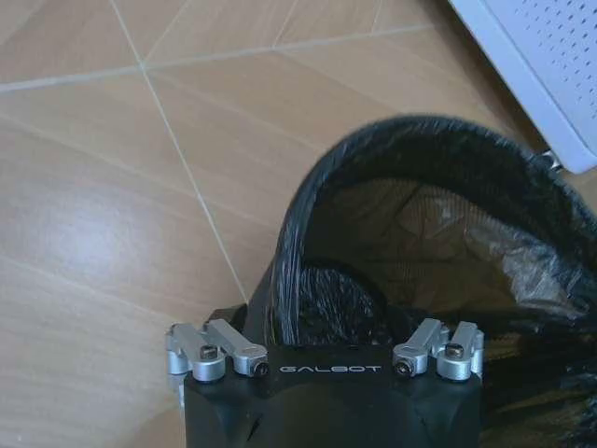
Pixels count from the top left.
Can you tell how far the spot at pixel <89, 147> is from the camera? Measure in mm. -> I'd estimate 415mm.
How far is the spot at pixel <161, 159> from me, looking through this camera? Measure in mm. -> Looks like 437mm.
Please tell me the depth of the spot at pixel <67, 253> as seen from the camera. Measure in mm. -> 375mm or so.
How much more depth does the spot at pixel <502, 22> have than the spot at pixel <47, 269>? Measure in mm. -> By about 230mm.
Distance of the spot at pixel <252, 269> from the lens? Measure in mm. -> Approximately 421mm.
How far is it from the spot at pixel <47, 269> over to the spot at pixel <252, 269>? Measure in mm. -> My estimate is 207mm.
